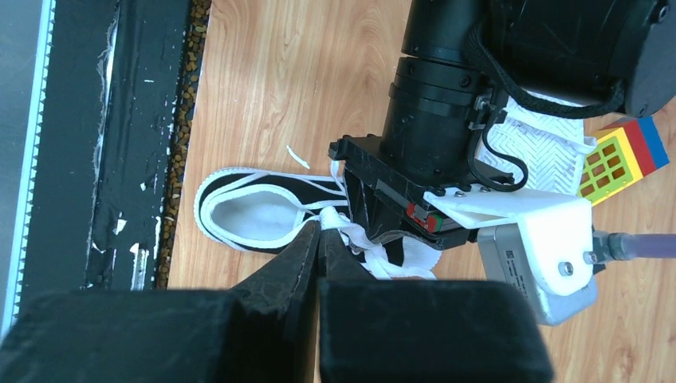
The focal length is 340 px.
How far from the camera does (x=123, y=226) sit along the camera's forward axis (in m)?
0.34

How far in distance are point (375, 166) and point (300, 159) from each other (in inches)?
6.81

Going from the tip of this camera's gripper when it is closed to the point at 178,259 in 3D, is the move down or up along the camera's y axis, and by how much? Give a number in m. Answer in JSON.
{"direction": "down", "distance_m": 0.053}

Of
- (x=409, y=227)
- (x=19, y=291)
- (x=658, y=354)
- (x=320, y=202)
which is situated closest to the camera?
(x=409, y=227)

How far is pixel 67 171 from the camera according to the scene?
0.33m

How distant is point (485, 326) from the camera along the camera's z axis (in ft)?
0.10

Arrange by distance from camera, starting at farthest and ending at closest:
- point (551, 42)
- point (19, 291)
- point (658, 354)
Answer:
point (658, 354), point (19, 291), point (551, 42)

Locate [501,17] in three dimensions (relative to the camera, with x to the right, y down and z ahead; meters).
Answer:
(0.068, -0.070, 0.138)

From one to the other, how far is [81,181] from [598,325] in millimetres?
604

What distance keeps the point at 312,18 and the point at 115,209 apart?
0.28 m

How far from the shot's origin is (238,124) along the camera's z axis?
1.155 ft

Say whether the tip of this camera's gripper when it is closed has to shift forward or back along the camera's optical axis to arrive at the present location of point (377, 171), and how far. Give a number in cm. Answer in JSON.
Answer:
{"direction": "forward", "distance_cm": 5.0}

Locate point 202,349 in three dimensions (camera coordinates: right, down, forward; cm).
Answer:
(-1.3, 1.5, 3.3)

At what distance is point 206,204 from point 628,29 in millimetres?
260

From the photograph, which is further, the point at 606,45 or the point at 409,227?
the point at 409,227

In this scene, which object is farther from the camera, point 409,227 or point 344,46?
point 344,46

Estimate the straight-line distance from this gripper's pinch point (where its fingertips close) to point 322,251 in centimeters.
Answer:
3.9

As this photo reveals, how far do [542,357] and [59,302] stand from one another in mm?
46

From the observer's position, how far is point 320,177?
32.8 cm

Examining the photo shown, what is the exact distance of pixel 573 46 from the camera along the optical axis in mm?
118

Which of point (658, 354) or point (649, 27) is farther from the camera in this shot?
point (658, 354)

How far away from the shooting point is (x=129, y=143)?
1.107 ft

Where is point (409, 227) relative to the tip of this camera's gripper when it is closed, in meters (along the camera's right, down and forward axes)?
(0.050, 0.004, 0.052)

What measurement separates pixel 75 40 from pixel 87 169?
0.12 m

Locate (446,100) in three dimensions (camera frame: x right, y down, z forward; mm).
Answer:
(56, -45, 173)

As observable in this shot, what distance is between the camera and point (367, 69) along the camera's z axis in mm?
371

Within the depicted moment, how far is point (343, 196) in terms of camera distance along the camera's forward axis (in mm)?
313
